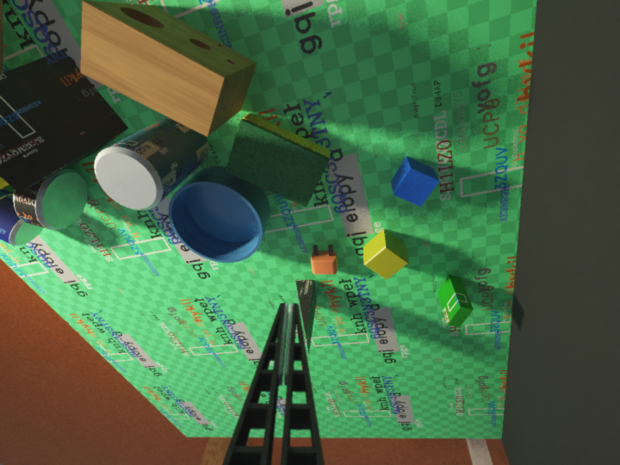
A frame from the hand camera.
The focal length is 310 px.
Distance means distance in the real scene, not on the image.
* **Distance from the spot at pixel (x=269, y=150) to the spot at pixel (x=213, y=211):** 144 millimeters
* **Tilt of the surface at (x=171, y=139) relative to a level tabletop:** 90°
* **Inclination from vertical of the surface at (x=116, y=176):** 90°
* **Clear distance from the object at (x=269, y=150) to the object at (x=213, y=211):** 7 millimeters
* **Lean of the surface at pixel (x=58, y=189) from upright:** 0°
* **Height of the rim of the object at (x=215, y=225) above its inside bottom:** 44 millimeters
